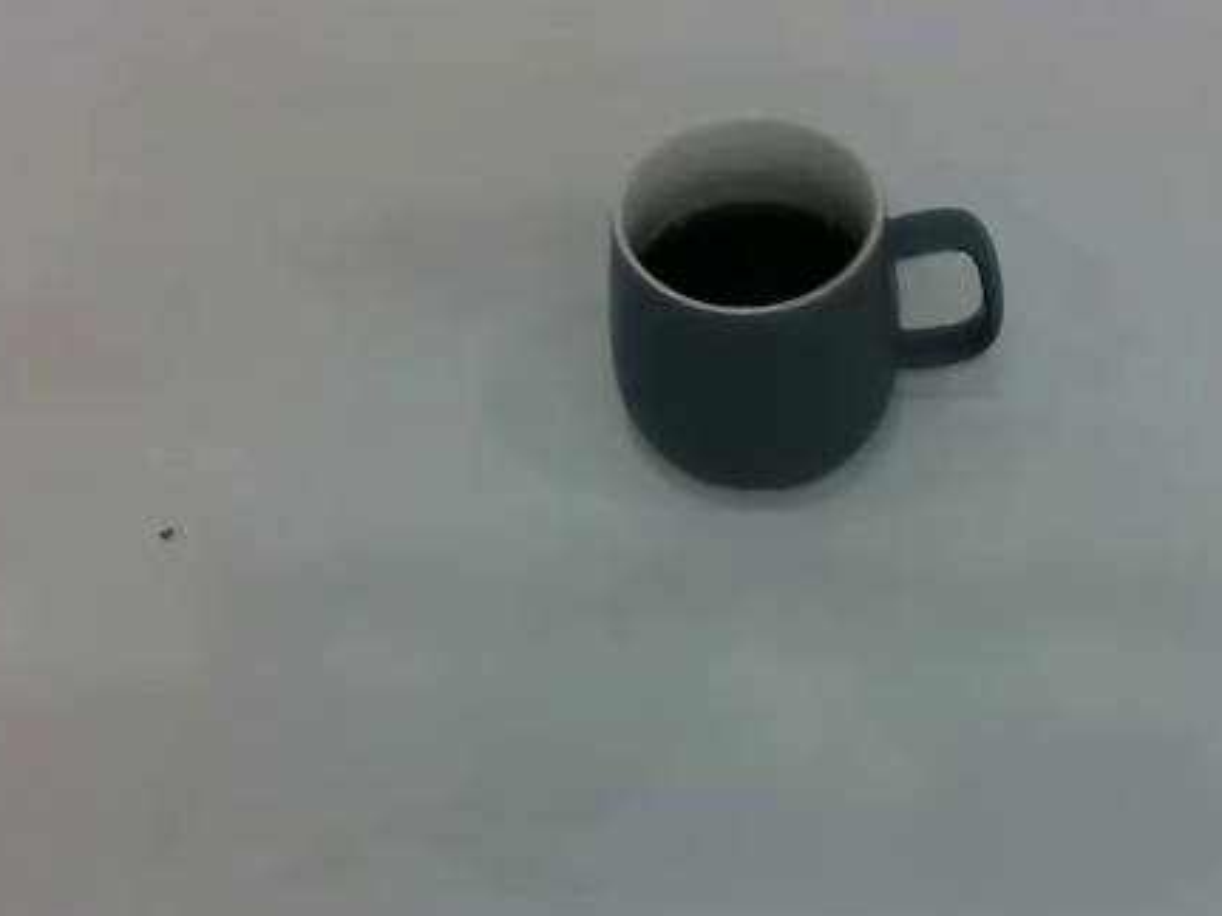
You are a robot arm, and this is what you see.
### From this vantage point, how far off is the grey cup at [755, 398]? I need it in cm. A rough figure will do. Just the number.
55

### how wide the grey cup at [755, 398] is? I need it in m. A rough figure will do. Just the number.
0.11

